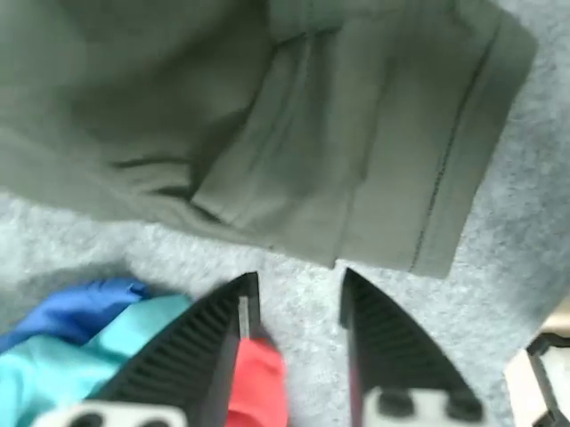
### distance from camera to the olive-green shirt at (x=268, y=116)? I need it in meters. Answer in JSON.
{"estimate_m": 0.163}

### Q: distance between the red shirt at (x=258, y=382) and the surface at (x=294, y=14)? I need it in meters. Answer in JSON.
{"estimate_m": 0.168}

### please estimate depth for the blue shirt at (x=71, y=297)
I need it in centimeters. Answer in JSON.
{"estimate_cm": 17.9}

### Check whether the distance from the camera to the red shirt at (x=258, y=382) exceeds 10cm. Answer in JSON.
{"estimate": true}

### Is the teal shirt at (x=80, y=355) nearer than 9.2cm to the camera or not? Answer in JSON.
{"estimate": false}

